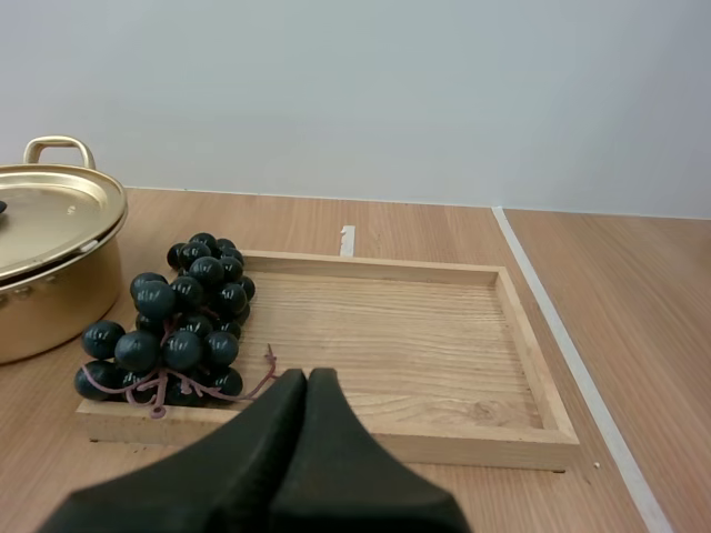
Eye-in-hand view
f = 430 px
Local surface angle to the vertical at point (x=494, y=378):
90°
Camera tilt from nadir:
55°
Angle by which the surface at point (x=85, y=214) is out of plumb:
86°
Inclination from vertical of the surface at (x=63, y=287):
15°
